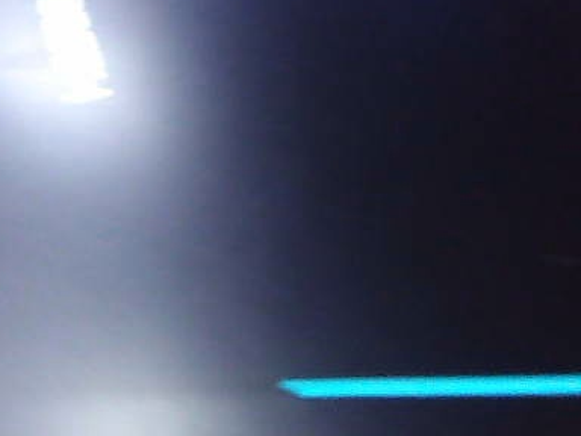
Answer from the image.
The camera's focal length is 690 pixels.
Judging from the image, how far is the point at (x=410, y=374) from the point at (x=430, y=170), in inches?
approx. 2.5 in
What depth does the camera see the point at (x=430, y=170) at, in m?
approx. 0.222 m
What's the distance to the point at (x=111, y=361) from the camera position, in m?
approx. 0.224 m
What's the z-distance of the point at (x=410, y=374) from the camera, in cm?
approx. 20.0 cm
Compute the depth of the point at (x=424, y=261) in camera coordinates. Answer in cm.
approx. 21.1 cm
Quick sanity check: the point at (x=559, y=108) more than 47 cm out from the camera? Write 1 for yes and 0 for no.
0
